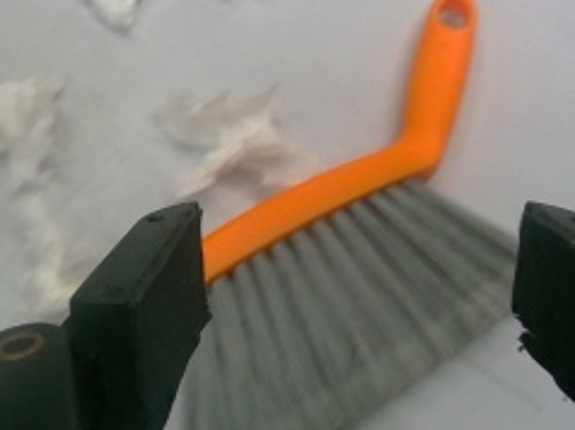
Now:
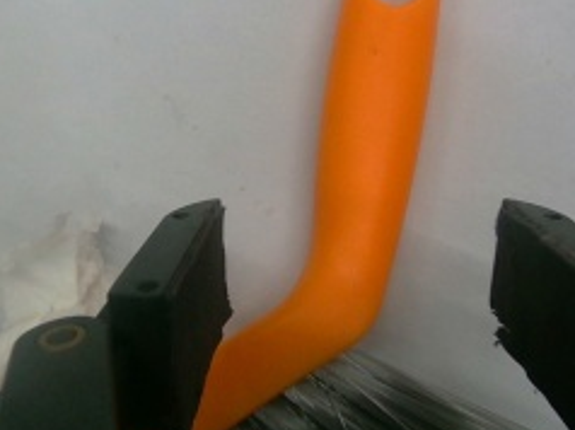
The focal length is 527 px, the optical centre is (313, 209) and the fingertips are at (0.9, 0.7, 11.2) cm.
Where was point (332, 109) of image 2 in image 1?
[416, 72]
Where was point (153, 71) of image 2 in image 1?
[311, 51]
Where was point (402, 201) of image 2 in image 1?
[452, 118]
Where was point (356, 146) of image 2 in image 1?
[429, 86]
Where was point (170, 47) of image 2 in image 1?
[322, 42]
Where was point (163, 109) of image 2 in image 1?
[315, 68]
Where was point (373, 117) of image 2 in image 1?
[439, 75]
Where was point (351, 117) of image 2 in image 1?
[427, 74]
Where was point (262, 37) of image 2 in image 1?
[374, 45]
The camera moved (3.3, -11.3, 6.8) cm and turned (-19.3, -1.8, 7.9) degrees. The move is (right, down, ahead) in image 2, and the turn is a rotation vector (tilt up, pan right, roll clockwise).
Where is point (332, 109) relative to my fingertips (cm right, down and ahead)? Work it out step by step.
In image 1: (416, 72)
Lens distortion: small
With the camera's turn undone = (416, 72) rotated by (19.3, 1.8, -7.9) degrees = (415, -164)
Disparity in y = -164 − 109 = -273 px
Pixels from centre = -164 − 209 = -373 px
Depth = (focal length × move down − pixels from centre × move ahead) ÷ disparity = (527 × (-11.3) − (-373) × 6.8) ÷ (-273) = (-5955.1 − (-2536.4)) ÷ (-273) = -3418.7 ÷ (-273) = 12.5 cm
Right of the camera = (x − centre x) × depth ÷ focal length = (332 − 313) × 12.5 ÷ 527 = 0.5 cm
Down from the camera = (y − centre y) × depth ÷ focal length = (109 − 209) × 12.5 ÷ 527 = -2.4 cm
From the fingertips = (right, down, depth) − fingertips = (0.5, -2.4, 12.5) − (0.9, 0.7, 11.2) = (-0.4, -3.1, 1.3) cm
Between the fingers? no
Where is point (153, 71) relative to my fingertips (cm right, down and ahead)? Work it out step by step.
In image 1: (311, 51)
Lens distortion: small
With the camera's turn undone = (311, 51) rotated by (19.3, 1.8, -7.9) degrees = (289, -172)
Disparity in y = -172 − 71 = -243 px
Pixels from centre = -172 − 209 = -381 px
Depth = (focal length × move down − pixels from centre × move ahead) ÷ disparity = (527 × (-11.3) − (-381) × 6.8) ÷ (-243) = (-5955.1 − (-2590.8)) ÷ (-243) = -3364.3 ÷ (-243) = 13.8 cm
Right of the camera = (x − centre x) × depth ÷ focal length = (153 − 313) × 13.8 ÷ 527 = -4.2 cm
Down from the camera = (y − centre y) × depth ÷ focal length = (71 − 209) × 13.8 ÷ 527 = -3.6 cm
From the fingertips = (right, down, depth) − fingertips = (-4.2, -3.6, 13.8) − (0.9, 0.7, 11.2) = (-5.1, -4.3, 2.6) cm
Between the fingers? no
